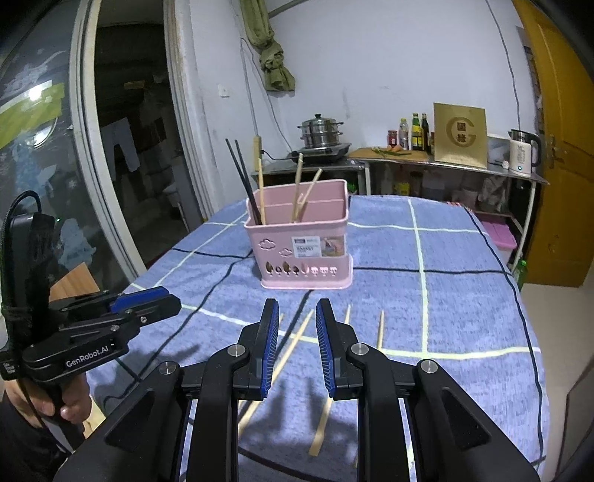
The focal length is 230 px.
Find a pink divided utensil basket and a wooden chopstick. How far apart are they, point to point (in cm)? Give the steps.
Pink divided utensil basket: at (302, 255), depth ≈ 32.2 cm
Wooden chopstick: at (300, 208), depth ≈ 32.8 cm
Offset across the image ≈ 6.8 cm
Depth offset = 32.8 − 32.2 = 0.6 cm
Distance = √(offset across the image² + depth offset²) = √(6.8² + 0.6²) = 6.8 cm
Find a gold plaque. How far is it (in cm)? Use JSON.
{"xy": [460, 126], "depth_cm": 75.5}
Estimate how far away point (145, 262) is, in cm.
207.1
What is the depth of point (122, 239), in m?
0.859
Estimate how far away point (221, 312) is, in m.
0.328
